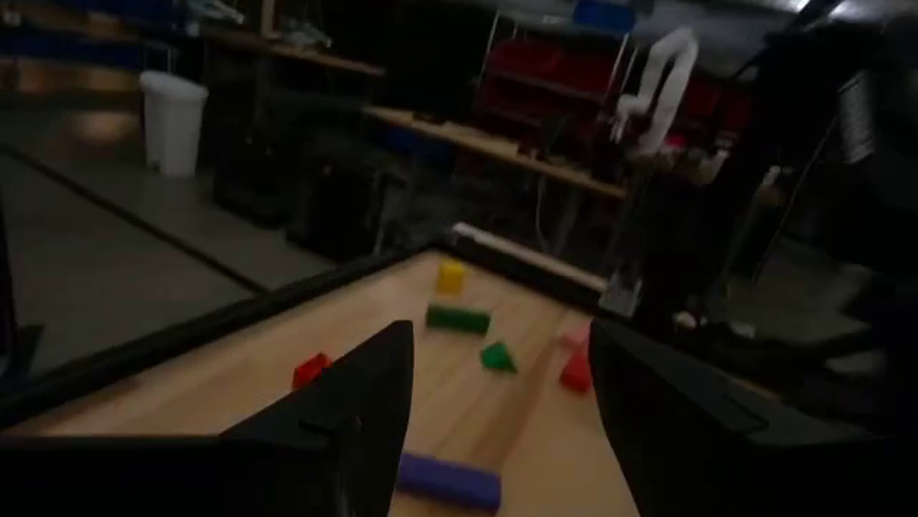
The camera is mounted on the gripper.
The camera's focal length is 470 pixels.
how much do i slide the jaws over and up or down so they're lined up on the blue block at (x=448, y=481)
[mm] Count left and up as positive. 21, -200
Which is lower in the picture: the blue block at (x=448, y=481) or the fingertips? the blue block at (x=448, y=481)
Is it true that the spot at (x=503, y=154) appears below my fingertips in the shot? no
